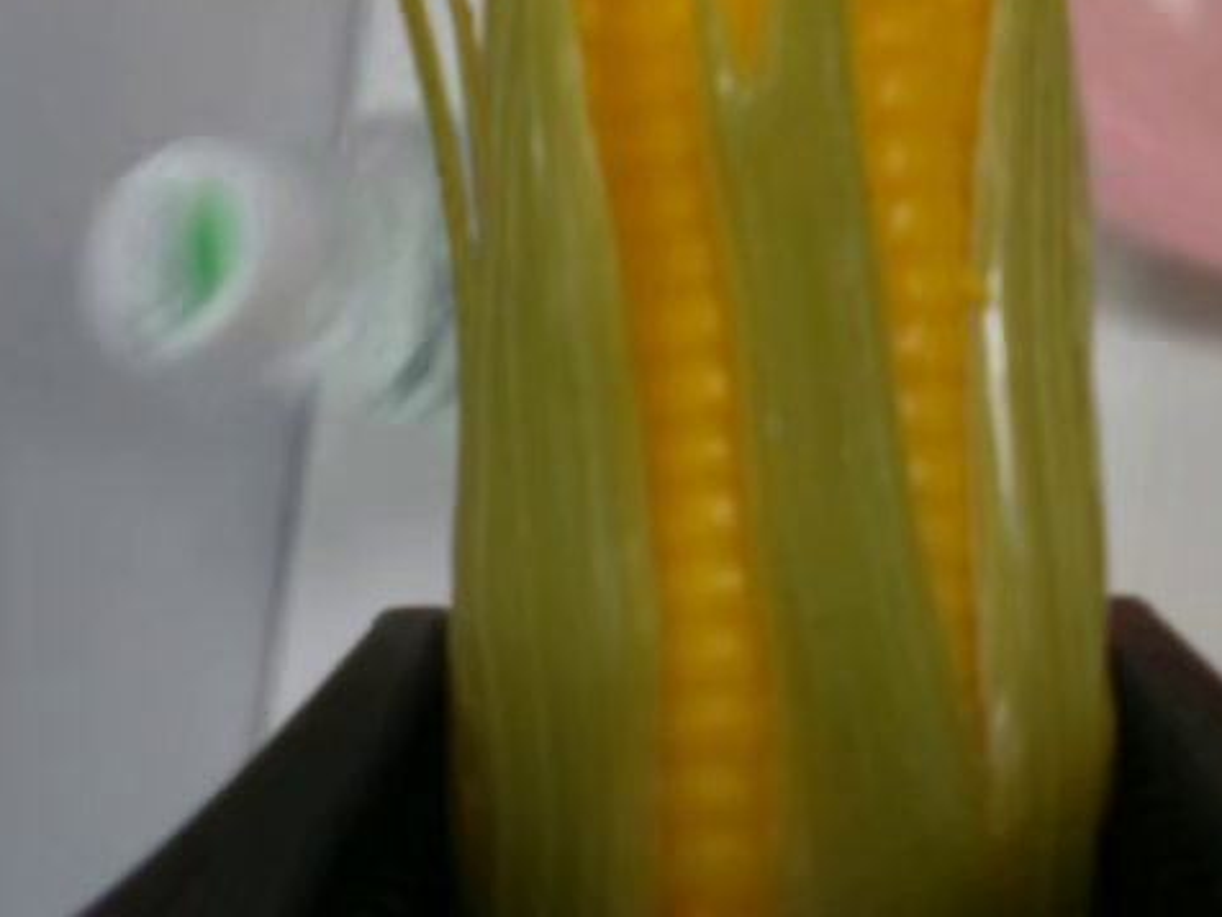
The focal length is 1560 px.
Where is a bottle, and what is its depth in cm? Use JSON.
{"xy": [245, 268], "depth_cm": 30.6}
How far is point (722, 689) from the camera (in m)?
0.092
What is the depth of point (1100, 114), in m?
0.415
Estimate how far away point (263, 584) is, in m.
0.499
